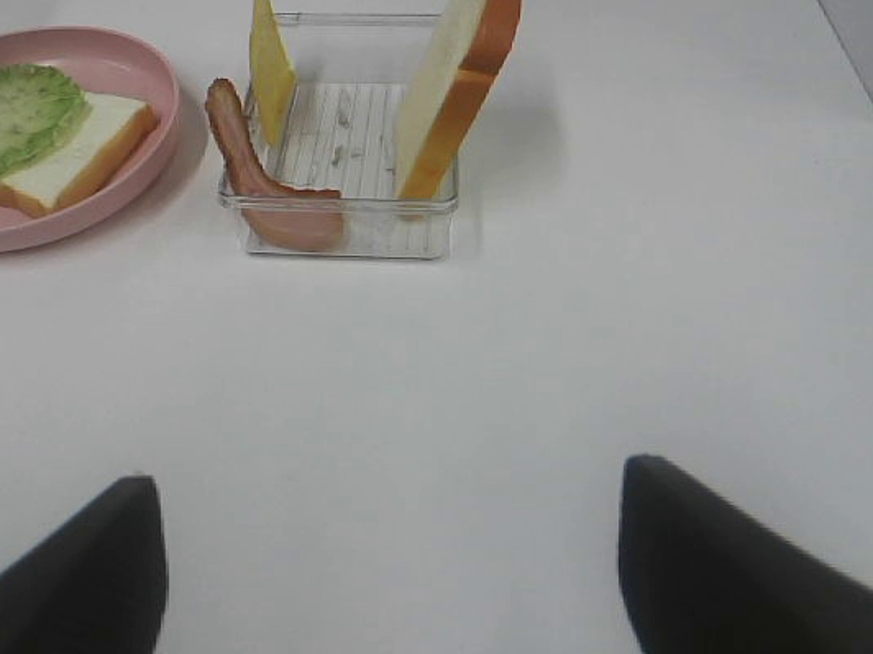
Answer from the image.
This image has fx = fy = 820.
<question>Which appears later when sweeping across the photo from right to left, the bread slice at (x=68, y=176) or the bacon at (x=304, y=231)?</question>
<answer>The bread slice.</answer>
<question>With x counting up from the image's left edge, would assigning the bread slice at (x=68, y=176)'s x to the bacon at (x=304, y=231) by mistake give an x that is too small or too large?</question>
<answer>Too small.</answer>
